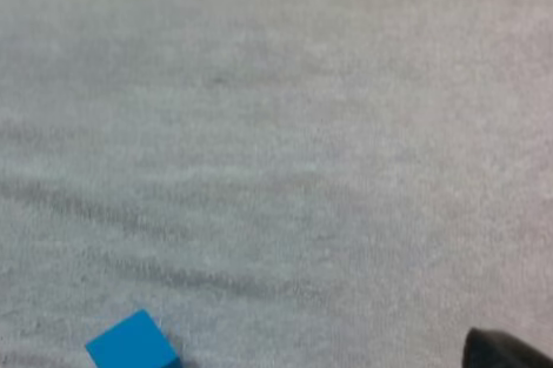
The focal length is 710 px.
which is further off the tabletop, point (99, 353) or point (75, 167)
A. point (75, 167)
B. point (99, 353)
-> B.
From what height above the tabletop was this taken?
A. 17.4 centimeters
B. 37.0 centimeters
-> B.
